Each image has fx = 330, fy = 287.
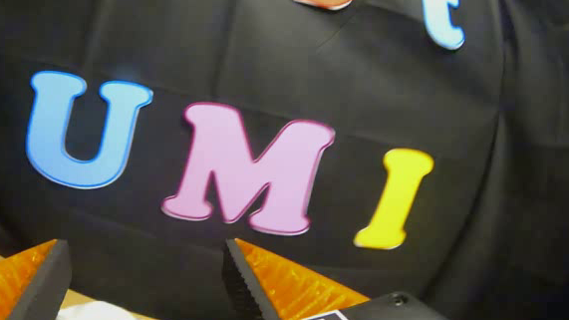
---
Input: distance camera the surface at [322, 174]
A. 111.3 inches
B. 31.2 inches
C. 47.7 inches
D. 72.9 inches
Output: B
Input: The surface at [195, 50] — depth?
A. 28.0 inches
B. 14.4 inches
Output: A
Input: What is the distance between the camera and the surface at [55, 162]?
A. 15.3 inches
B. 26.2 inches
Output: B
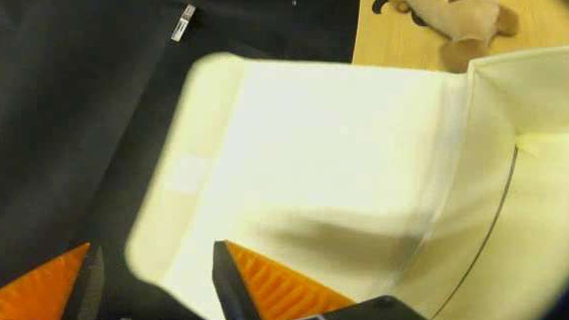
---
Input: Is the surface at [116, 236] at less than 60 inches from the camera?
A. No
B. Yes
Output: B
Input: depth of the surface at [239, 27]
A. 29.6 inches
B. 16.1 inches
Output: A
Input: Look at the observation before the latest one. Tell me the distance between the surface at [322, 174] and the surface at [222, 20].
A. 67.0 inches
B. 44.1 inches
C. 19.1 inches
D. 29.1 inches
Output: C
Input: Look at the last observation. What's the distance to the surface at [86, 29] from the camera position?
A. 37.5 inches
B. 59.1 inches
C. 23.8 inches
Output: C
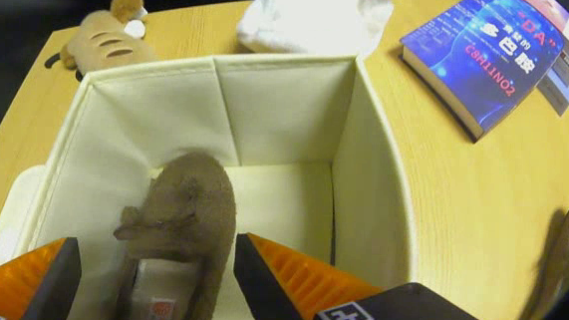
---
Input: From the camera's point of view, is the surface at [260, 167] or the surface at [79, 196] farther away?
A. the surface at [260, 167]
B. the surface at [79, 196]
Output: A
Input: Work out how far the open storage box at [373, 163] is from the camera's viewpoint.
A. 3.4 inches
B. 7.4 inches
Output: B
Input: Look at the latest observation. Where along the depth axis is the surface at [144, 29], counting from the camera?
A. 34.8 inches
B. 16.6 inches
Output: B
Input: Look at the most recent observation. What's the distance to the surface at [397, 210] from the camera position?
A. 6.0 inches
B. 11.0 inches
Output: A
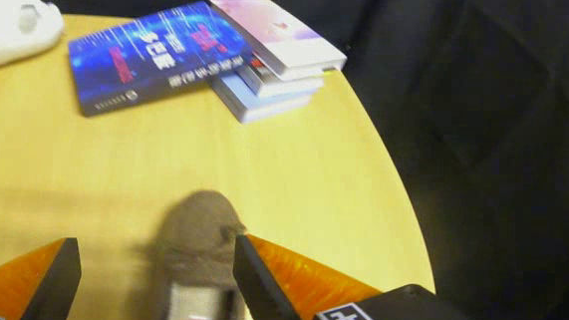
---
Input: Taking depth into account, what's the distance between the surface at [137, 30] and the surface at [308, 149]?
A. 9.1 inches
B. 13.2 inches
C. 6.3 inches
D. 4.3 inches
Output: B
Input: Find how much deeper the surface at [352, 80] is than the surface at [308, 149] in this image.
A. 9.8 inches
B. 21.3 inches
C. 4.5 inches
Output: B
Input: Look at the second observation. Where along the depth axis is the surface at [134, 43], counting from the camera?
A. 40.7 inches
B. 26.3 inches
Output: B
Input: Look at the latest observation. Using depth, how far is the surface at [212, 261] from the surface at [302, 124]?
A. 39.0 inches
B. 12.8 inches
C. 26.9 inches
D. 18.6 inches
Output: B
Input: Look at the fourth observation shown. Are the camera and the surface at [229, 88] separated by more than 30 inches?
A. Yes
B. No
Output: B
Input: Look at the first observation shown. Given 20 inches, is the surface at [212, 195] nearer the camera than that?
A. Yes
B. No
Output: B
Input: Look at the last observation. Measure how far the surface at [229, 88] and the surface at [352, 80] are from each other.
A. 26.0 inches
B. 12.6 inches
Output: A
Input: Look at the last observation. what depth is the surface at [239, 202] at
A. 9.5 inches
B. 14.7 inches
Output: B
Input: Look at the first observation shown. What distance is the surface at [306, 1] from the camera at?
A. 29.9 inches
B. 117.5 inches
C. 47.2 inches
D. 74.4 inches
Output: A
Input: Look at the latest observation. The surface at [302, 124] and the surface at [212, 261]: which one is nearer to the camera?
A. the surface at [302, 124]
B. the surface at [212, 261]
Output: B
